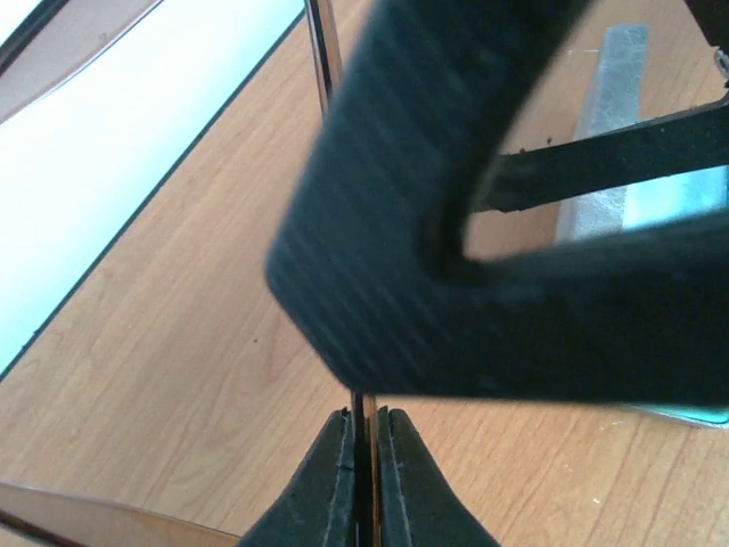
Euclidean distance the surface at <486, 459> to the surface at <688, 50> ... 28.2 cm
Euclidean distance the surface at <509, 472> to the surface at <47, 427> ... 32.0 cm
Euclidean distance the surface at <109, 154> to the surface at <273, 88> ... 15.6 cm
